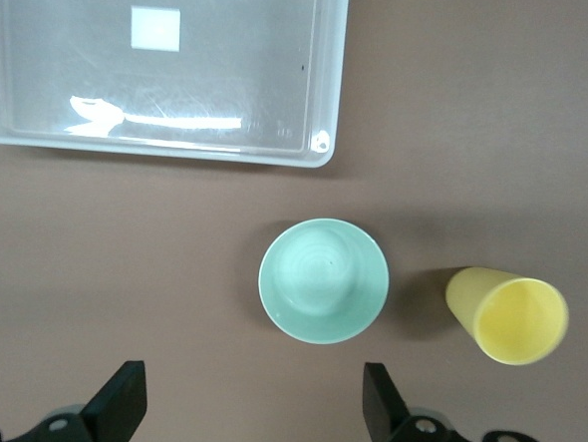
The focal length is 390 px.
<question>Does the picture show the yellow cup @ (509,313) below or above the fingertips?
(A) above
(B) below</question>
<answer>A</answer>
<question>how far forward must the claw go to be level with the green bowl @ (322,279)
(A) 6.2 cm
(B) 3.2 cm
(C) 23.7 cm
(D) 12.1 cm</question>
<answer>C</answer>
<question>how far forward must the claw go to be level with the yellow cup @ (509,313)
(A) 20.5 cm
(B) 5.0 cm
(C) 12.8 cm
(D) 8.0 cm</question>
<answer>A</answer>
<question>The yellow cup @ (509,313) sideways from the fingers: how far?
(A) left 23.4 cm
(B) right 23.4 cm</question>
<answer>B</answer>
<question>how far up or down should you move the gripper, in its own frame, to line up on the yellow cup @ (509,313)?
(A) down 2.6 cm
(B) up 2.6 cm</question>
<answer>A</answer>
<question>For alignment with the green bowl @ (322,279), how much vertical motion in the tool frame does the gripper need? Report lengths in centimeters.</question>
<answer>Up 0.1 cm</answer>
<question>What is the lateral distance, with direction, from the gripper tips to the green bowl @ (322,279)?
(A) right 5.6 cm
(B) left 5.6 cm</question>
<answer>A</answer>
